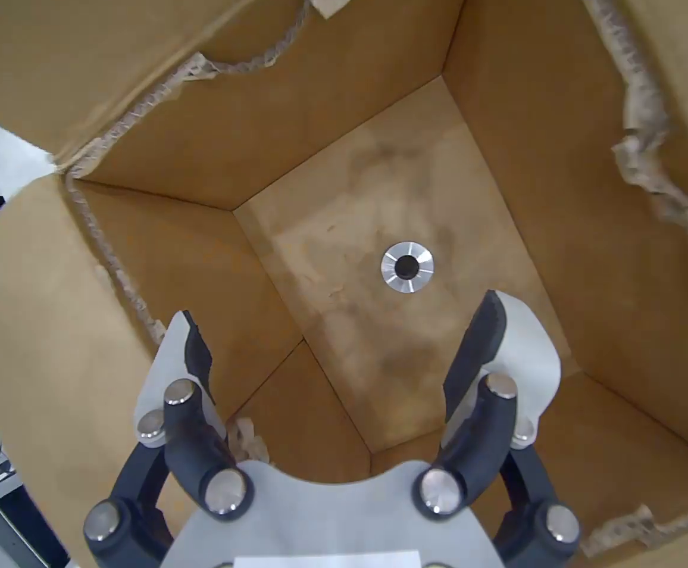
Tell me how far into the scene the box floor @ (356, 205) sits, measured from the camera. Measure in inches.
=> Roughly 10.3 in
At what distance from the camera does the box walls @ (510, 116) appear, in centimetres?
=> Roughly 16.8 cm
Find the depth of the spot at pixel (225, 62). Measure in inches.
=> Roughly 4.8 in
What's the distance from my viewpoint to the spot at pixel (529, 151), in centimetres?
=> Roughly 16.9 cm
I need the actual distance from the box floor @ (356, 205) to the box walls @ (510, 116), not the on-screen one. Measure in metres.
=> Roughly 0.134 m
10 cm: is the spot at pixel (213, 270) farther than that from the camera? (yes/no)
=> Yes
